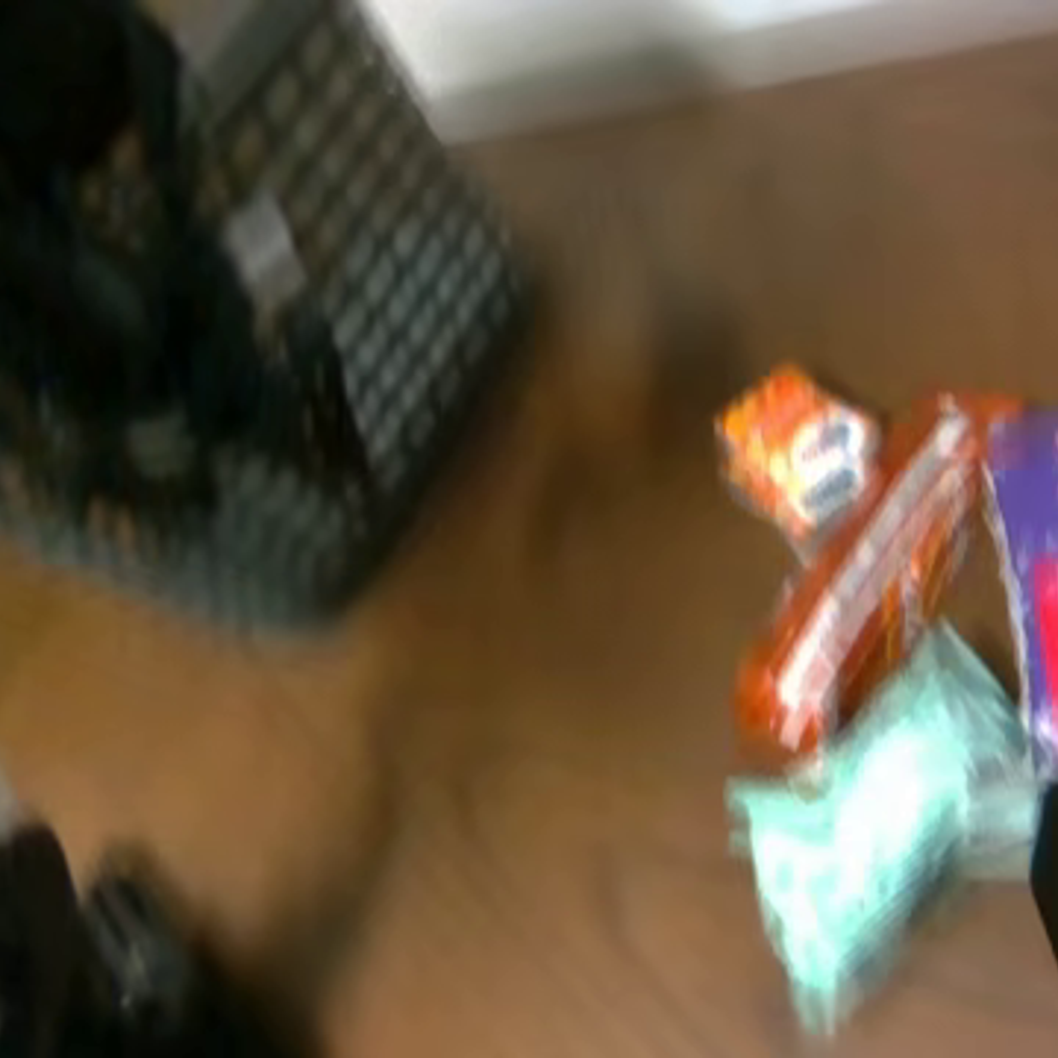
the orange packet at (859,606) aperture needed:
5 centimetres
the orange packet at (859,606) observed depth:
40 centimetres
